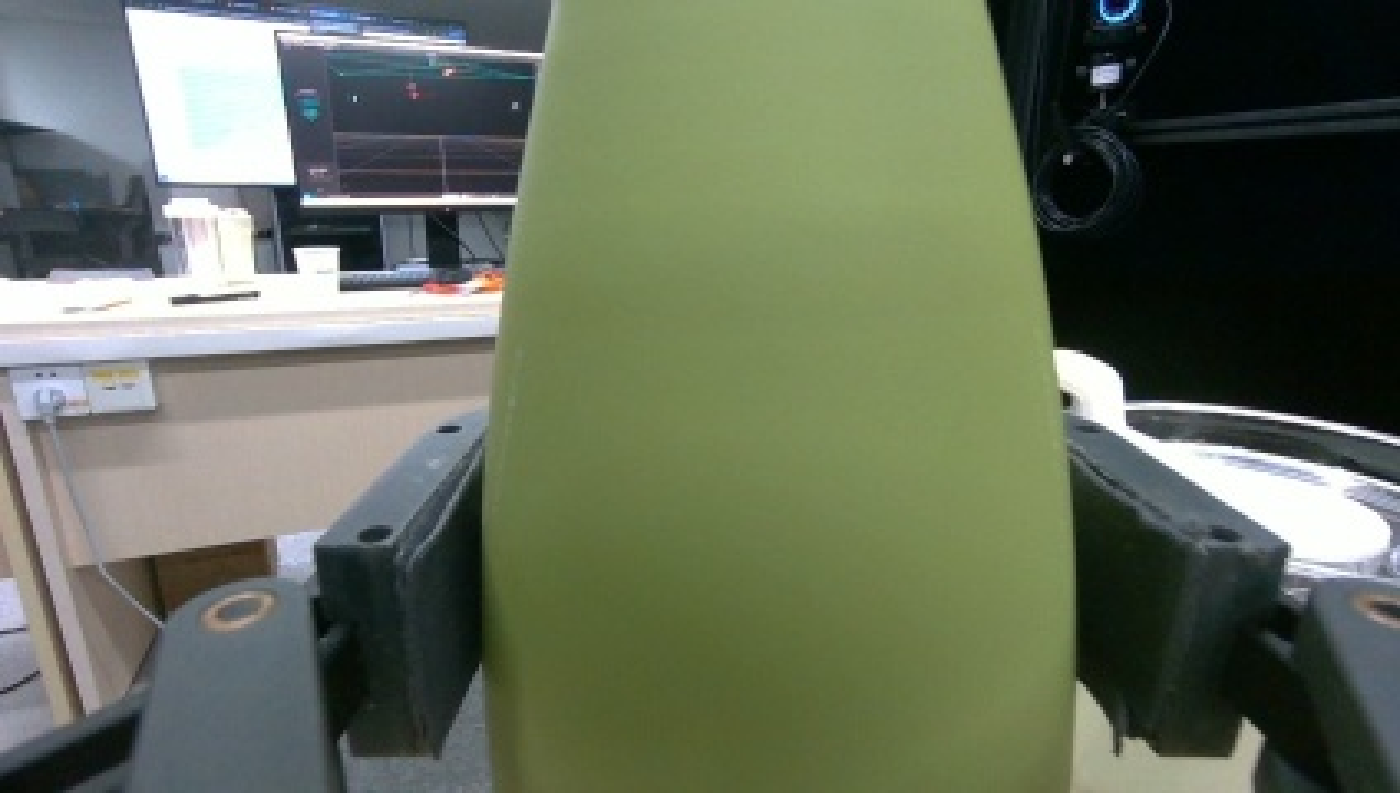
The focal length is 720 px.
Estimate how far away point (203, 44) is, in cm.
335.3
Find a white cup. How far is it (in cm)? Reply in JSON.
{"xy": [318, 256], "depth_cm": 127.4}
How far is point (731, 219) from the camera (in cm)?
6.5
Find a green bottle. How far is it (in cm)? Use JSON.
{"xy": [780, 563], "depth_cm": 6.4}
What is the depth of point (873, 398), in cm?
6.4
